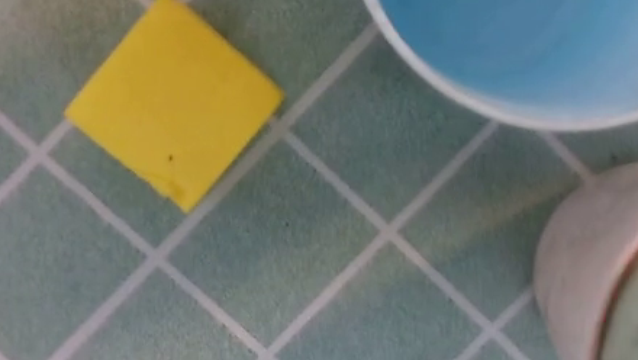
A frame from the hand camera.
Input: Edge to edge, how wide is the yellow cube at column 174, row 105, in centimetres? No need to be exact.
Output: approximately 4cm
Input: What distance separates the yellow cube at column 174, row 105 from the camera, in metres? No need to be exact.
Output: approximately 0.20m
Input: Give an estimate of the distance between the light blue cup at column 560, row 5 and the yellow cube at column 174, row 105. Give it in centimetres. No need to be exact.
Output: approximately 10cm
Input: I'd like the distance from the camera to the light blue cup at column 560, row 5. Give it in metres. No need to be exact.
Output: approximately 0.23m
